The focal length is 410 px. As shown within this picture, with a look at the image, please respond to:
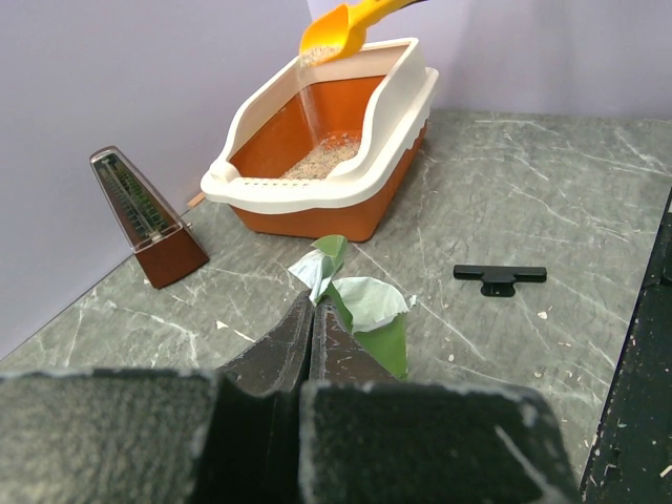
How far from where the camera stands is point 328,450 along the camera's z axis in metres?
0.031

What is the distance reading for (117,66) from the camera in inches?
25.61

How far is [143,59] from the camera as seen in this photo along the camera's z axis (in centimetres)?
67.8

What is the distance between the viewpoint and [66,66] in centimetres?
59.9

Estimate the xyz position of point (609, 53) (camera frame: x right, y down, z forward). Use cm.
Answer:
(42.7, -31.3, 63.1)

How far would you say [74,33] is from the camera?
23.39 inches

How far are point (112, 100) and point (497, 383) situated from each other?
2.264 ft

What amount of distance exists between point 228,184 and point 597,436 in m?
0.504

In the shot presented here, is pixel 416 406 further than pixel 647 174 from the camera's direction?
No

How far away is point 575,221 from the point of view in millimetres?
507

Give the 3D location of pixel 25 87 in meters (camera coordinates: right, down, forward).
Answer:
(-0.432, -0.234, 0.568)

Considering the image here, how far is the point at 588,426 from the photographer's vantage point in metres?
0.338

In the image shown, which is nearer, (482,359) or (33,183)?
(482,359)

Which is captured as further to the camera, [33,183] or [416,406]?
[33,183]

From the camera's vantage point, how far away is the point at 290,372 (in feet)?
0.263

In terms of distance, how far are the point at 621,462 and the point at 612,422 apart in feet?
0.104

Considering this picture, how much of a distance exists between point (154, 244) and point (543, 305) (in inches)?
20.18

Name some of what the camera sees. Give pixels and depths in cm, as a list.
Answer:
- scoop (341, 29): 50.2 cm
- crinkly green bag (373, 315): 23.8 cm
- litter box (305, 191): 51.2 cm
